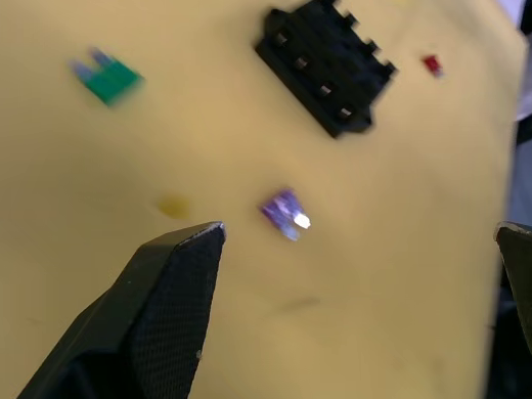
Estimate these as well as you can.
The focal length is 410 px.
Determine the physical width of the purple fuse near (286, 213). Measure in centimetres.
It measures about 2.0 centimetres.
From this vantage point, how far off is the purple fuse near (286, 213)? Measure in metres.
Estimated at 0.182 metres.
